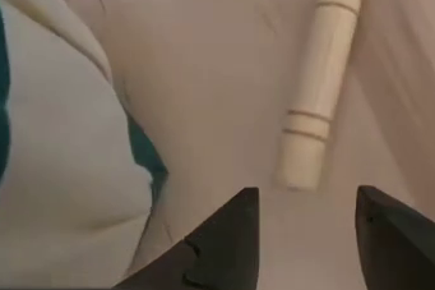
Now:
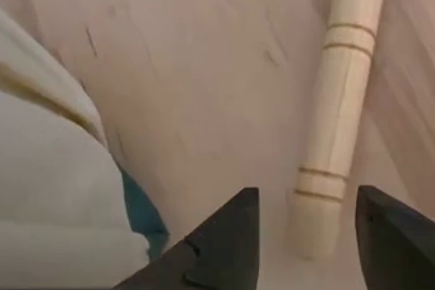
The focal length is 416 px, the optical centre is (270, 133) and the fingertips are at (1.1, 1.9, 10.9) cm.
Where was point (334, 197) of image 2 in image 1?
[318, 136]
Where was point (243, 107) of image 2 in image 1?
[239, 58]
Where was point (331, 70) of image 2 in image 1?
[322, 26]
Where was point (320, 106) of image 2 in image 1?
[311, 57]
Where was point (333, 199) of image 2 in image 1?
[318, 138]
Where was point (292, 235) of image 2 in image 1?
[281, 169]
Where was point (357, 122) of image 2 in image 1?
[343, 71]
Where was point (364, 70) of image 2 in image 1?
[351, 28]
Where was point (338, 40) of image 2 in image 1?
out of view
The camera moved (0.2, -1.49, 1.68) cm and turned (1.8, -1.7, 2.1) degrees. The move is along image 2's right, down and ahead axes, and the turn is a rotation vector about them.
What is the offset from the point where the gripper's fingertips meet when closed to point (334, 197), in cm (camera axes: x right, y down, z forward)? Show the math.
Match in image 1: (318, 136)
Lens distortion: small
Without the rotation = (318, 136) rotated by (-1.8, 1.7, -2.1) degrees = (331, 147)
Parallax in y = 147 - 197 = -50 px
Pixels from centre = 147 - 133 = 14 px
Depth = (focal length * move down - pixels from centre * move ahead) / parallax = (416 * (-1.49) - 14 * 1.68) / (-50) = (-619.84 - 23.52) / (-50) = -643.36 / (-50) = 12.9 cm
Right of the camera = (x - centre x) * depth / focal length = (334 - 270) * 12.9 / 416 = 2.0 cm
Down from the camera = (y - centre y) * depth / focal length = (197 - 133) * 12.9 / 416 = 2.0 cm
Offset = (right, down, depth) - fingertips = (2.0, 2.0, 12.9) - (1.1, 1.9, 10.9) = (0.9, 0.1, 2.0) cm
Between the fingers? no
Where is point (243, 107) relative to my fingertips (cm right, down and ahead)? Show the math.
Match in image 1: (239, 58)
Lens distortion: small
Without the rotation = (239, 58) rotated by (-1.8, 1.7, -2.1) degrees = (249, 72)
Parallax in y = 72 - 107 = -35 px
Pixels from centre = 72 - 133 = -61 px
Depth = (focal length * move down - pixels from centre * move ahead) / parallax = (416 * (-1.49) - (-61) * 1.68) / (-35) = (-619.84 - (-102.48)) / (-35) = -517.36 / (-35) = 14.8 cm
Right of the camera = (x - centre x) * depth / focal length = (243 - 270) * 14.8 / 416 = -1.0 cm
Down from the camera = (y - centre y) * depth / focal length = (107 - 133) * 14.8 / 416 = -0.9 cm
Offset = (right, down, depth) - fingertips = (-1.0, -0.9, 14.8) - (1.1, 1.9, 10.9) = (-2.1, -2.8, 3.9) cm
Between the fingers? no
